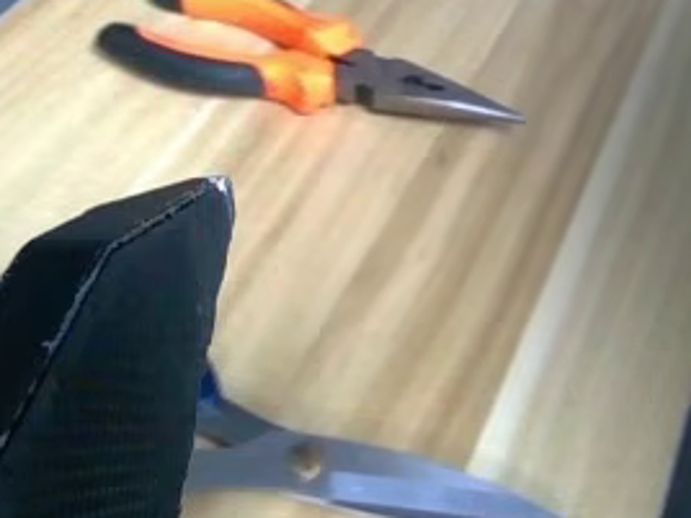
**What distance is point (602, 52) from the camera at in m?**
0.395m.

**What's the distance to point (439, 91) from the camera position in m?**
0.363m.

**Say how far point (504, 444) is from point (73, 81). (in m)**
0.204m.

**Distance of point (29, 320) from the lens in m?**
0.075m.

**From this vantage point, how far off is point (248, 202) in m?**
0.344m.

